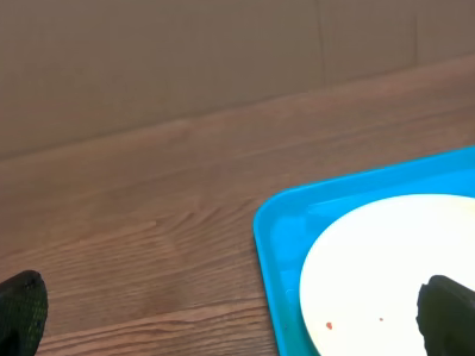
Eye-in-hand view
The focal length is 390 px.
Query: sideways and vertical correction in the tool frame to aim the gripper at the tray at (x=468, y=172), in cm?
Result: Right 22 centimeters and down 10 centimeters
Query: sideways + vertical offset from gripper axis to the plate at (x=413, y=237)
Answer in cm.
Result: Right 14 centimeters and down 11 centimeters
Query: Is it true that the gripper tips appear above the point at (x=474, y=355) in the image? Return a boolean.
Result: True
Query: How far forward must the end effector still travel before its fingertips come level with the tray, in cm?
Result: 25 centimeters
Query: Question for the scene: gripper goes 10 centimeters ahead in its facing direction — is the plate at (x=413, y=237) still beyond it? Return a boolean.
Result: True
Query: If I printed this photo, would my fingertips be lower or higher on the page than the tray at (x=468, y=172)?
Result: Lower
